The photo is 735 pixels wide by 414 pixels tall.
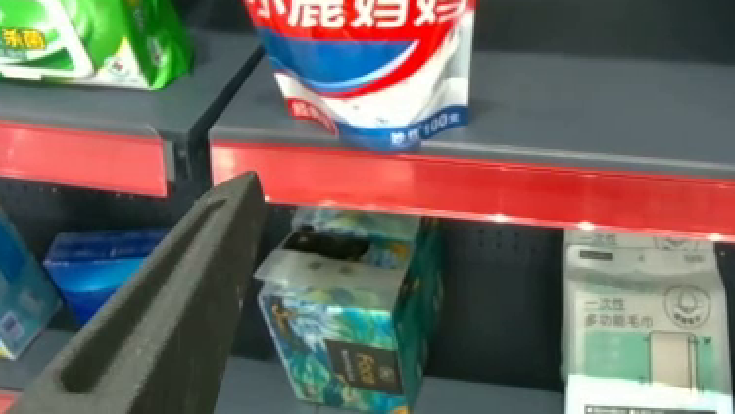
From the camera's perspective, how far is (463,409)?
709mm

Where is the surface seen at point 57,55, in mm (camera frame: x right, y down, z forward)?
(-215, -106, 499)

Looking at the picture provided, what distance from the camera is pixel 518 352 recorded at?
755 mm

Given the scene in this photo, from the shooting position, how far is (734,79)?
1.489 feet

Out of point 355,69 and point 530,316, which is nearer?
point 355,69

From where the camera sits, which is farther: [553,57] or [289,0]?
[553,57]

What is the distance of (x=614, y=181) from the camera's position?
0.392 meters

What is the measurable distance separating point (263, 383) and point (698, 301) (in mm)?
505

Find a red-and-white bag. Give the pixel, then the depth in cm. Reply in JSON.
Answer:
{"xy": [355, 0], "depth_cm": 38.1}

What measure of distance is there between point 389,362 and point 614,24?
1.250ft

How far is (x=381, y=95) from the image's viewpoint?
407mm

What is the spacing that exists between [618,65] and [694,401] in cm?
37.2

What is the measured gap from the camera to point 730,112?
16.59 inches

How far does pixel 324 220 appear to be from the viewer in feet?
2.242

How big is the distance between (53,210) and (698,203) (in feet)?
2.555

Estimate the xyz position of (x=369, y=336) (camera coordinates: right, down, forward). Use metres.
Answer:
(0.004, 0.125, 0.621)

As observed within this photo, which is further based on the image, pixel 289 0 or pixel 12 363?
pixel 12 363

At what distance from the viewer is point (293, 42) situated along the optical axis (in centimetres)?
40.8
